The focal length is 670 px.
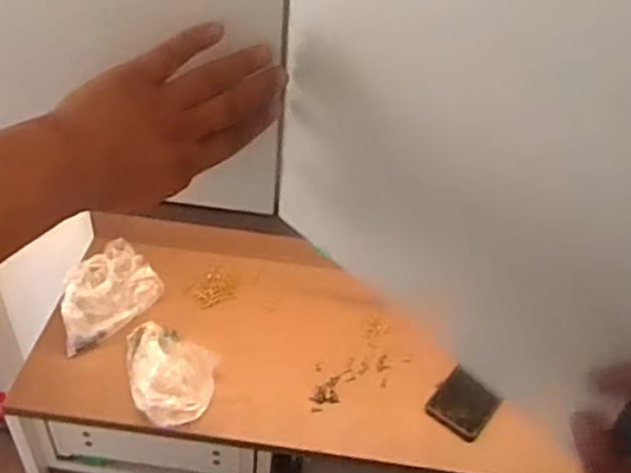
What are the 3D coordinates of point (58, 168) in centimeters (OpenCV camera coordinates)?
(-16.9, -4.5, 44.0)

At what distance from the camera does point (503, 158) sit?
435 mm

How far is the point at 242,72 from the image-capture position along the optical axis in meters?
0.475

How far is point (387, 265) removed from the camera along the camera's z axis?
52.4 centimetres

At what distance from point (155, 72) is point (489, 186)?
239 millimetres

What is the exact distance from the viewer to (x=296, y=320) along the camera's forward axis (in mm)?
1033

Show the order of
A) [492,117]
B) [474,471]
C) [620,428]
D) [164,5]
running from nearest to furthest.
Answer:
[620,428] → [492,117] → [164,5] → [474,471]

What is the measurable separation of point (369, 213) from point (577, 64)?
7.50 inches

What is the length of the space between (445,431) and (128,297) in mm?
511

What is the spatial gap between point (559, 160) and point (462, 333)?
0.488ft

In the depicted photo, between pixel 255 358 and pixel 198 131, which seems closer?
pixel 198 131

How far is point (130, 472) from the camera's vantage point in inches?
40.11

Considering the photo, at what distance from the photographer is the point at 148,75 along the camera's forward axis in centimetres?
45.5

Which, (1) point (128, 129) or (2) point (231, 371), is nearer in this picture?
(1) point (128, 129)

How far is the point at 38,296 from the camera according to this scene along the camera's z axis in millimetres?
1395

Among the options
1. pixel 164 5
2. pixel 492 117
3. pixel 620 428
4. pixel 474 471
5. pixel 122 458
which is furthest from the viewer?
pixel 122 458

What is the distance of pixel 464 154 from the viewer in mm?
453

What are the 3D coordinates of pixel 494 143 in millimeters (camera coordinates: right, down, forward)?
(117, -61, 437)

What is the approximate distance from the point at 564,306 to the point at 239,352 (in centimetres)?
64.1

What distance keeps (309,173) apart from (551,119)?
0.666 ft

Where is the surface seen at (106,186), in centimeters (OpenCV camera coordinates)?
(-14.4, -3.4, 46.0)

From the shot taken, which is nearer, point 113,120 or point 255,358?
point 113,120

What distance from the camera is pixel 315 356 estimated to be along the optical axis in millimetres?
988
